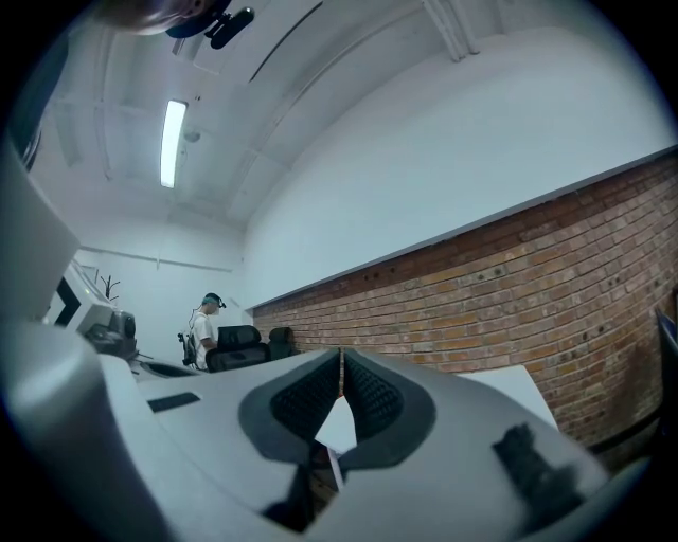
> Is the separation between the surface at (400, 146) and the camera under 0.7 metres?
No
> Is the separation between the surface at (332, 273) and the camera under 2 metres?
Yes
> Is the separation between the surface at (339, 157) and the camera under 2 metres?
Yes
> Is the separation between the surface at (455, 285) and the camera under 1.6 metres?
Yes
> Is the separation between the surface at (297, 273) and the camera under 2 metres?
Yes
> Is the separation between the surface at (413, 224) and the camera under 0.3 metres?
No
